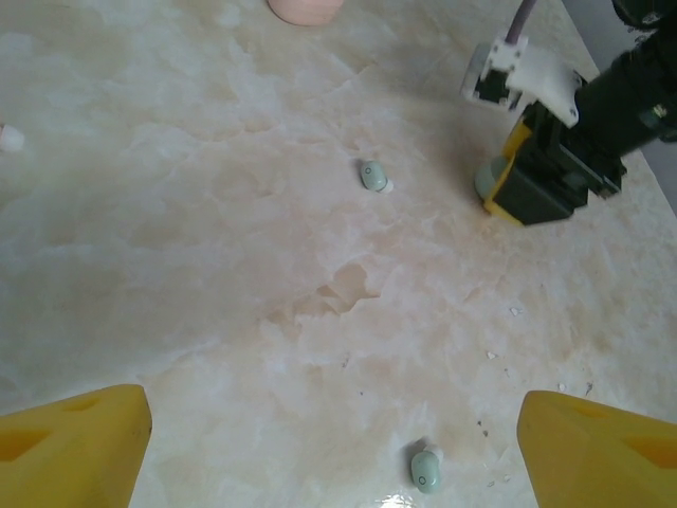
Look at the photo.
the spot at <254, 262> range from camera (millimetres): 236
the marbled beige tabletop at <213, 275> distance from viewpoint (millimetres): 222
range the marbled beige tabletop at <213, 275> to the spot at <517, 333> (millimetres): 243
range to the spot at <383, 272> (millimetres): 281
